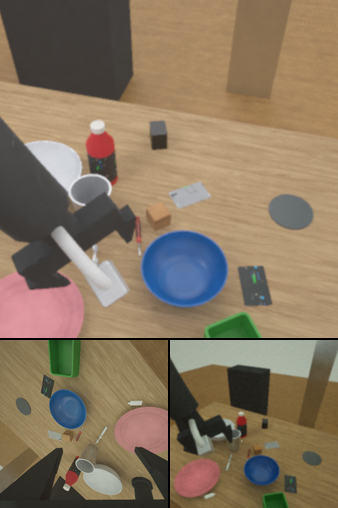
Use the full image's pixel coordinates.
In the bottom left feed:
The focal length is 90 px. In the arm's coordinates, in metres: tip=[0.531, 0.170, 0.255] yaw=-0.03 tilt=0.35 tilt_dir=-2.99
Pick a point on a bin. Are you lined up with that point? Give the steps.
Bin: at (64, 357)
Spot straight below the gripper: (114, 398)
Gap right in the picture ≈ -0.187 m
Gap up in the picture ≈ 0.132 m
Picture right, in the arm's axes = (cos(yaw), sin(yaw)) = (cos(-0.03), sin(-0.03)) = (1.000, -0.030)
Picture up, in the arm's axes = (-sin(yaw), cos(yaw)) = (0.030, 1.000)
Move = gap right · picture right + gap up · picture up = -0.187 · (1.000, -0.030) + 0.132 · (0.030, 1.000) = (-0.183, 0.138) m
Goal = tip + move = (0.531, 0.170) + (-0.183, 0.138) = (0.348, 0.308) m
Distance to move = √((-0.183)² + 0.138²) = 0.229 m
Lined up (within 0.02 m)? 0.229 ≥ 0.02, so no
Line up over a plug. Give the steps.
Plug: at (135, 403)
Spot straight below the gripper: (114, 398)
Gap right in the picture ≈ 0.068 m
Gap up in the picture ≈ -0.008 m
Picture right, in the arm's axes = (cos(yaw), sin(yaw)) = (cos(-0.03), sin(-0.03)) = (1.000, -0.030)
Picture up, in the arm's axes = (-sin(yaw), cos(yaw)) = (0.030, 1.000)
Move = gap right · picture right + gap up · picture up = 0.068 · (1.000, -0.030) + (-0.008) · (0.030, 1.000) = (0.068, -0.010) m
Goal = tip + move = (0.531, 0.170) + (0.068, -0.010) = (0.599, 0.160) m
Distance to move = √(0.068² + (-0.010)²) = 0.069 m
Already lined up (within 0.02 m)? 0.069 ≥ 0.02, so no
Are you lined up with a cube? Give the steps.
Cube: at (68, 436)
Spot straight below the gripper: (114, 398)
Gap right in the picture ≈ -0.187 m
Gap up in the picture ≈ -0.181 m
Picture right, in the arm's axes = (cos(yaw), sin(yaw)) = (cos(-0.03), sin(-0.03)) = (1.000, -0.030)
Picture up, in the arm's axes = (-sin(yaw), cos(yaw)) = (0.030, 1.000)
Move = gap right · picture right + gap up · picture up = -0.187 · (1.000, -0.030) + (-0.181) · (0.030, 1.000) = (-0.192, -0.175) m
Goal = tip + move = (0.531, 0.170) + (-0.192, -0.175) = (0.339, -0.005) m
Distance to move = √((-0.192)² + (-0.175)²) = 0.260 m
Lined up (within 0.02 m)? 0.260 ≥ 0.02, so no
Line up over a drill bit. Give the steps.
Drill bit: at (102, 434)
Spot straight below the gripper: (114, 398)
Gap right in the picture ≈ -0.031 m
Gap up in the picture ≈ -0.154 m
Picture right, in the arm's axes = (cos(yaw), sin(yaw)) = (cos(-0.03), sin(-0.03)) = (1.000, -0.030)
Picture up, in the arm's axes = (-sin(yaw), cos(yaw)) = (0.030, 1.000)
Move = gap right · picture right + gap up · picture up = -0.031 · (1.000, -0.030) + (-0.154) · (0.030, 1.000) = (-0.036, -0.153) m
Goal = tip + move = (0.531, 0.170) + (-0.036, -0.153) = (0.495, 0.017) m
Distance to move = √((-0.036)² + (-0.153)²) = 0.157 m
Already lined up (within 0.02 m)? 0.157 ≥ 0.02, so no
